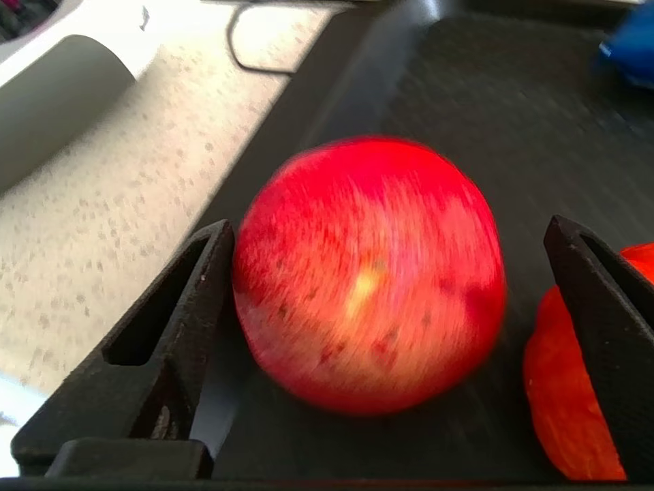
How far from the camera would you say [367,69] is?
0.229 metres

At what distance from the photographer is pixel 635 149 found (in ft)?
0.620

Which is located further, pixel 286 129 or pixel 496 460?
pixel 286 129

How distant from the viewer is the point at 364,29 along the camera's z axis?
23.7 cm

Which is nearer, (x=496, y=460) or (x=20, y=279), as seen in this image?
(x=496, y=460)

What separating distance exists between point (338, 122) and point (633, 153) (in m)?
0.136

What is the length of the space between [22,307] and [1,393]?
0.119 ft

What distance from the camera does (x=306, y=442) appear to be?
157 millimetres

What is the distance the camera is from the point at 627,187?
181 mm

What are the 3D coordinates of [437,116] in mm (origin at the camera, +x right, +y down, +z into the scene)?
(56, -65, 220)

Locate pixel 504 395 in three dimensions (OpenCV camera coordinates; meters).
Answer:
(0.063, 0.053, 0.153)

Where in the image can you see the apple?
[366, 273]

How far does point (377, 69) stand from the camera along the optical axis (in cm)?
23.4

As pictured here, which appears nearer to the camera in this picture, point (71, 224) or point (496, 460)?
point (496, 460)

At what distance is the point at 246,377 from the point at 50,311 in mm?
99

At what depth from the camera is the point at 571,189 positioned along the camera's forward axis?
185 millimetres

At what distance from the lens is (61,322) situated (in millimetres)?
197

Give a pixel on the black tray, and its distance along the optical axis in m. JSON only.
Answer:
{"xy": [530, 109], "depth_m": 0.211}

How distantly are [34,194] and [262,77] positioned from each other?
138mm
